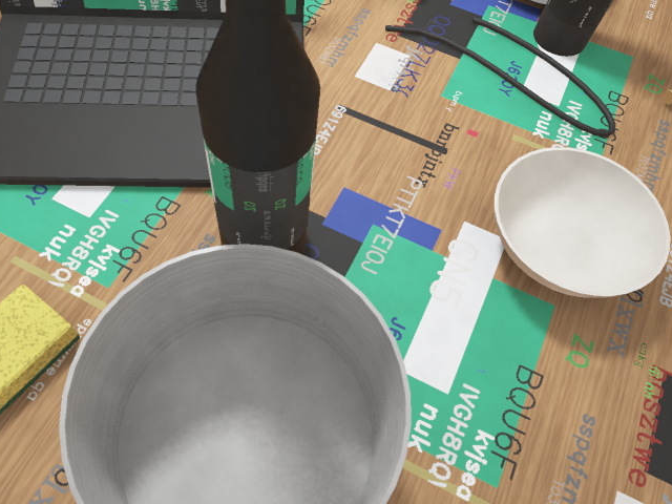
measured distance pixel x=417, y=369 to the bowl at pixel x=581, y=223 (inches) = 9
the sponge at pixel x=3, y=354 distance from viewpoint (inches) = 16
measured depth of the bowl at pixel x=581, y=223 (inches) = 21
